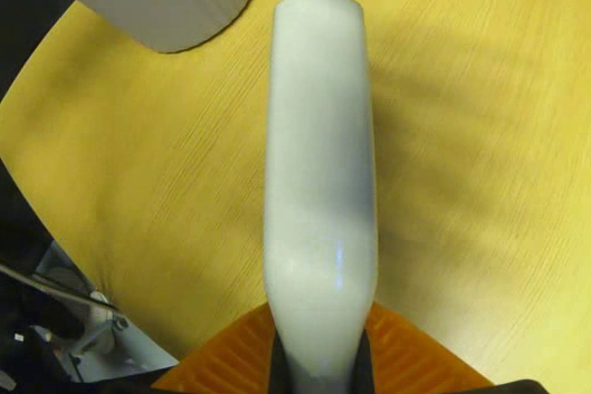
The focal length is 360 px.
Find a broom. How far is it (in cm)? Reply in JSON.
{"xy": [320, 149], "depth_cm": 9.6}
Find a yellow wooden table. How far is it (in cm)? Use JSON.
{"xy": [545, 149], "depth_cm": 22.6}
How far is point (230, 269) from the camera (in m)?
0.267
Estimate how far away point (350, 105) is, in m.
0.100
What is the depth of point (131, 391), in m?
0.065
